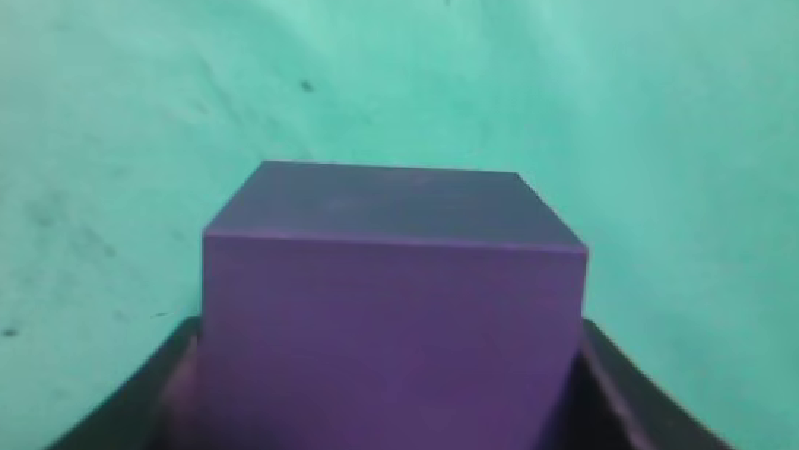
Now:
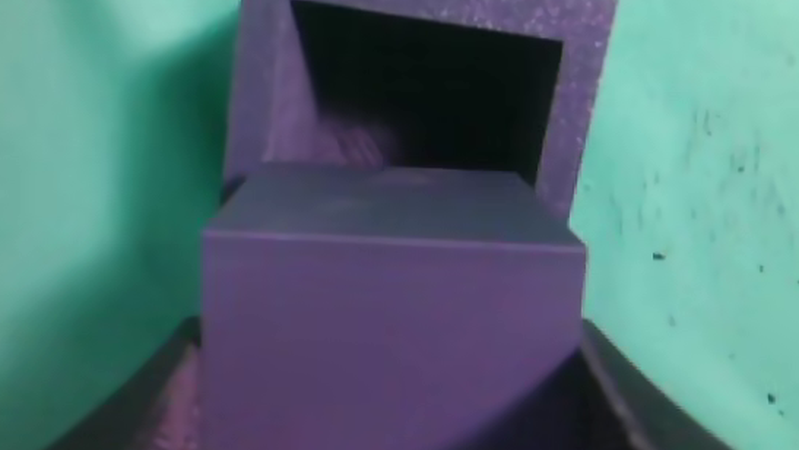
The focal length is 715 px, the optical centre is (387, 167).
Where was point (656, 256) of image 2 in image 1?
[5, 337]
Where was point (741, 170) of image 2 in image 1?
[47, 223]
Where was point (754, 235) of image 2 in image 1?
[93, 285]
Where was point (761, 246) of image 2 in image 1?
[105, 294]
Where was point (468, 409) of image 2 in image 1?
moved
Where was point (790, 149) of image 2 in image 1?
[86, 187]
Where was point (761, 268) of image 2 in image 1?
[116, 316]
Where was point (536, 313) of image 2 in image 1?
moved
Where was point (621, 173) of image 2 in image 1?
out of view
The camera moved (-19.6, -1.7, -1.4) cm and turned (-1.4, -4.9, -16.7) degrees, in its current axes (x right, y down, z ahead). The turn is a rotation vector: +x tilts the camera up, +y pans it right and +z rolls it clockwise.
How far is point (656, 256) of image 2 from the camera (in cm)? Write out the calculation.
Same point in image 1: (5, 337)
Lens distortion: small
Without the rotation = (5, 337) rotated by (1.4, 4.9, 16.7) degrees = (53, 209)
Disparity in x = 53 - 656 = -603 px
Pixels from centre = 53 - 387 = -334 px
Depth = (focal length · move right - pixels from centre · move ahead) / disparity = (715 · (-19.6) - (-334) · (-1.4)) / (-603) = (-14014 - 467.6) / (-603) = -14481.6 / (-603) = 24.0 cm
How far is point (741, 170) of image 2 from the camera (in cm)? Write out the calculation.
Same point in image 1: (47, 223)
Lens distortion: small
Without the rotation = (47, 223) rotated by (1.4, 4.9, 16.7) degrees = (119, 116)
Disparity in x = 119 - 741 = -622 px
Pixels from centre = 119 - 387 = -268 px
Depth = (focal length · move right - pixels from centre · move ahead) / disparity = (715 · (-19.6) - (-268) · (-1.4)) / (-622) = (-14014 - 375.2) / (-622) = -14389.2 / (-622) = 23.1 cm
